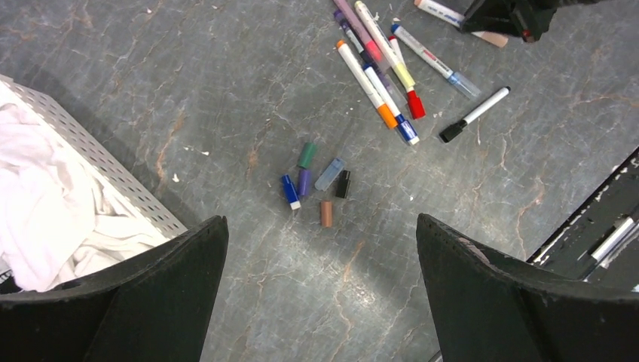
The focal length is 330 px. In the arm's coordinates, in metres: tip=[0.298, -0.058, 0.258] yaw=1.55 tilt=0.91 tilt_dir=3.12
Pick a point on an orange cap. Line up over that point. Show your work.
Orange cap: at (384, 112)
Going straight down, the gripper lands at: (322, 203)
Gap right in the picture ≈ 0.075 m
Gap up in the picture ≈ 0.109 m
Picture right, in the arm's axes = (cos(yaw), sin(yaw)) = (cos(1.55), sin(1.55)) = (0.021, 1.000)
Picture up, in the arm's axes = (-sin(yaw), cos(yaw)) = (-1.000, 0.021)
Move = gap right · picture right + gap up · picture up = 0.075 · (0.021, 1.000) + 0.109 · (-1.000, 0.021) = (-0.107, 0.077) m
New position = tip + move = (0.298, -0.058) + (-0.107, 0.077) = (0.191, 0.019) m
Distance to move = √((-0.107)² + 0.077²) = 0.132 m
Lined up to begin with (within 0.02 m)? 0.132 ≥ 0.02, so no
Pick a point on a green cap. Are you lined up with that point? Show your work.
Green cap: at (309, 150)
Going straight down, the gripper lands at: (322, 203)
Gap right in the picture ≈ -0.015 m
Gap up in the picture ≈ 0.064 m
Picture right, in the arm's axes = (cos(yaw), sin(yaw)) = (cos(1.55), sin(1.55)) = (0.021, 1.000)
Picture up, in the arm's axes = (-sin(yaw), cos(yaw)) = (-1.000, 0.021)
Move = gap right · picture right + gap up · picture up = -0.015 · (0.021, 1.000) + 0.064 · (-1.000, 0.021) = (-0.064, -0.014) m
New position = tip + move = (0.298, -0.058) + (-0.064, -0.014) = (0.234, -0.072) m
Distance to move = √((-0.064)² + (-0.014)²) = 0.066 m
Lined up (within 0.02 m)? 0.066 ≥ 0.02, so no
